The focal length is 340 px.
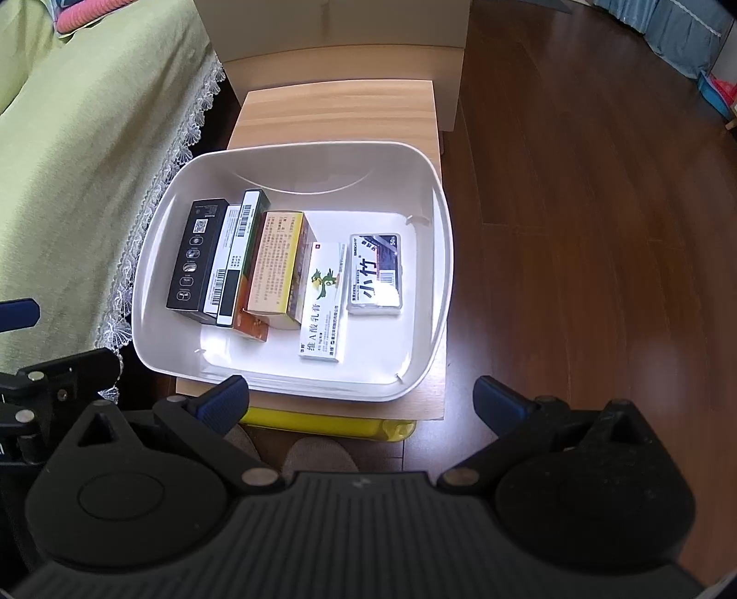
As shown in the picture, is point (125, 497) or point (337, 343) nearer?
point (125, 497)

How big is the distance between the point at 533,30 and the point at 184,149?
4.099 feet

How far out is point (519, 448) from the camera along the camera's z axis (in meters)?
0.062

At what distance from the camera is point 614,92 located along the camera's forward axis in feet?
2.399

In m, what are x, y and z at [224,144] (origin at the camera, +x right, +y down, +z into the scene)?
(-0.328, -0.357, 0.721)

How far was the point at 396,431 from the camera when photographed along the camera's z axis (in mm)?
443

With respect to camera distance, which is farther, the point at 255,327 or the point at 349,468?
the point at 349,468

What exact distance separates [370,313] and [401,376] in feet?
0.234

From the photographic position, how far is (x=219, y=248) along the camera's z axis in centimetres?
31.9

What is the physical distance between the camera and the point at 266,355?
1.152 feet

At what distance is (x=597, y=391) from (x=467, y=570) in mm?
583

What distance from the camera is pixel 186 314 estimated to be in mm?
319

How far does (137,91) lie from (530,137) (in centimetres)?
79.2

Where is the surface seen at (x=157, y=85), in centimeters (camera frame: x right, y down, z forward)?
(-34.8, -35.4, 42.9)

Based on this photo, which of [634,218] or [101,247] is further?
[634,218]

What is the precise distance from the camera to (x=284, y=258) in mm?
304

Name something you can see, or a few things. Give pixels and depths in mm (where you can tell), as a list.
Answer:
- white carton [323,304]: 337 mm
- small clear packet [375,275]

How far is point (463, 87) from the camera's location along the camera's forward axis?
2.401 ft
